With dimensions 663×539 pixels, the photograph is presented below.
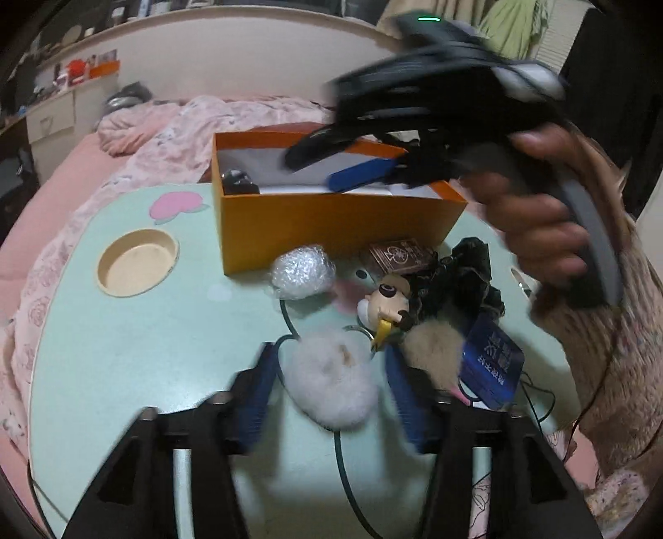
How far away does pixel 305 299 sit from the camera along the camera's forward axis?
0.18 meters

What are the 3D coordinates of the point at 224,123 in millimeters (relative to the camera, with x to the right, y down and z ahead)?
(-275, -410, 527)

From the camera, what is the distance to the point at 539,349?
203 mm

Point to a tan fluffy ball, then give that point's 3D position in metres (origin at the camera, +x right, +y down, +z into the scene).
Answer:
(435, 348), at (0.063, 0.040, 0.139)

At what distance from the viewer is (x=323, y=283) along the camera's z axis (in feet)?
0.55

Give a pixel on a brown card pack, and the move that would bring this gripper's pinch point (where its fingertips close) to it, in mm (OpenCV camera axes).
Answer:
(398, 257), offset (55, -54, 71)

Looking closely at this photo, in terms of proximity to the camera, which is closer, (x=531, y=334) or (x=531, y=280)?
(x=531, y=334)

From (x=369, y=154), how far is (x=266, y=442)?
301 millimetres

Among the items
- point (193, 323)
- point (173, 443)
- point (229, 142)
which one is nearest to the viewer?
point (173, 443)

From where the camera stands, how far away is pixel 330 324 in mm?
169

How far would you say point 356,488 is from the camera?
101 millimetres

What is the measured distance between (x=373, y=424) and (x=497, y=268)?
10.41 inches

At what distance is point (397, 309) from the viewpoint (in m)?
0.15

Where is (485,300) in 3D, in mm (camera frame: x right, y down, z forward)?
(134, 16, 191)

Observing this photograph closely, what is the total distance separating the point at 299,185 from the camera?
10.95 inches

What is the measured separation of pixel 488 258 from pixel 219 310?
0.23 m

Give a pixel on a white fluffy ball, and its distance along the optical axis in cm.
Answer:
[334, 379], 12.0 cm

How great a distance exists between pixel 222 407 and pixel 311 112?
60.3 cm

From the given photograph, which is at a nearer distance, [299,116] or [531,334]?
[531,334]

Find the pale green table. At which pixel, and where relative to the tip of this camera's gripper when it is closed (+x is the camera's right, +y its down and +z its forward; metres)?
(133,353), offset (-0.119, 0.008, -0.014)

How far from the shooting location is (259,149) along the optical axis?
22.9 centimetres

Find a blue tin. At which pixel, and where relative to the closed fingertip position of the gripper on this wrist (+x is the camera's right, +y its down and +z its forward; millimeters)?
(491, 365), offset (116, 25, 19)

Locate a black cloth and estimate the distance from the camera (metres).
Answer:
[464,282], 0.197 metres
